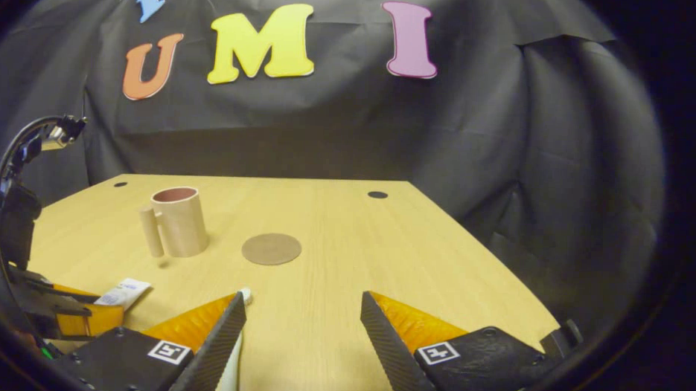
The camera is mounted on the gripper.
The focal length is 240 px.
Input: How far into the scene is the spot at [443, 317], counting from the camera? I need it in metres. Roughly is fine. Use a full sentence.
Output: From the viewpoint of this photo, the spot at [443, 317] is 0.22 metres away.
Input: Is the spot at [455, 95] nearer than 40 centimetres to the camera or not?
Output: no
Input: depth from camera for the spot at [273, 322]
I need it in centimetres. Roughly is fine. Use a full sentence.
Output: Along the camera's viewing axis, the spot at [273, 322] is 20 centimetres out.
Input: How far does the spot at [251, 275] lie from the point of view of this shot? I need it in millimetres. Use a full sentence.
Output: The distance from the camera to the spot at [251, 275] is 272 millimetres.
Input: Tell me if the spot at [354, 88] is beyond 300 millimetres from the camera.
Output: yes
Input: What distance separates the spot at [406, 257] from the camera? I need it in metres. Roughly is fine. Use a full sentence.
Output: Measured from the camera, the spot at [406, 257] is 0.34 metres away.
